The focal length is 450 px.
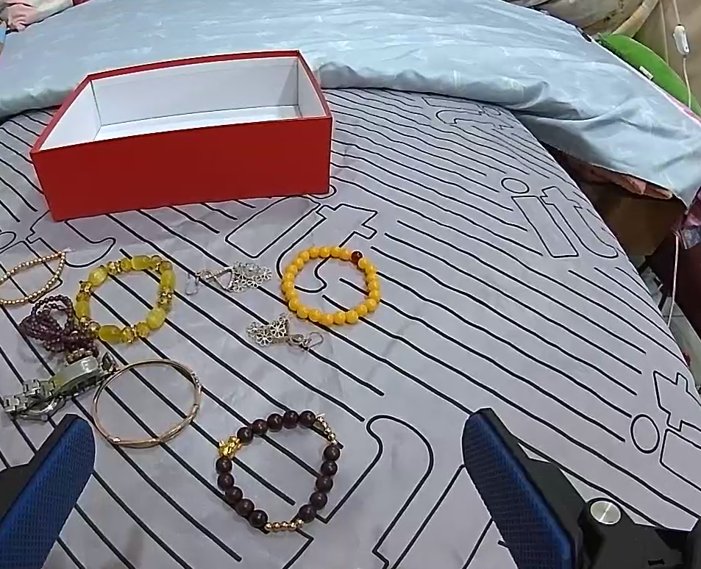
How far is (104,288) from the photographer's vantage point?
0.270m

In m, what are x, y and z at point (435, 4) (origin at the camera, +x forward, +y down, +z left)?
(0.876, -0.623, -0.214)

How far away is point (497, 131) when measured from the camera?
476 millimetres

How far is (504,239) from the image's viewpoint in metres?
0.336

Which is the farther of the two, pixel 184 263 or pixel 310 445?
pixel 184 263

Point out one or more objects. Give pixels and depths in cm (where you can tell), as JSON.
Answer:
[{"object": "bed", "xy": [462, 401], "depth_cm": 23.8}, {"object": "dark bead bracelet", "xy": [278, 478]}, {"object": "orange bead bracelet", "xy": [331, 287]}]

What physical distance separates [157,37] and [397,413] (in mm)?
627

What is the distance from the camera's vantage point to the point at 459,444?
0.719 ft

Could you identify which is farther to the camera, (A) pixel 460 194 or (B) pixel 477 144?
(B) pixel 477 144

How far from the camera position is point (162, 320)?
0.254m

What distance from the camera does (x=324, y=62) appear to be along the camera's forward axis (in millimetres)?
493

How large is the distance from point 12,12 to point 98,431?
3.372 feet

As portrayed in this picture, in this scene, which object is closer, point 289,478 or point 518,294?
point 289,478

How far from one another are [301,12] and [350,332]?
657 millimetres

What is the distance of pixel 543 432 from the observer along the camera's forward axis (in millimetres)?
226

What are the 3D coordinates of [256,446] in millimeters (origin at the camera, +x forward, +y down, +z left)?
(210, 79, 44)

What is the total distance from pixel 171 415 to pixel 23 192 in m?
0.289

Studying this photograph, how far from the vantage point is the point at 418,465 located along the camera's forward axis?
8.25 inches
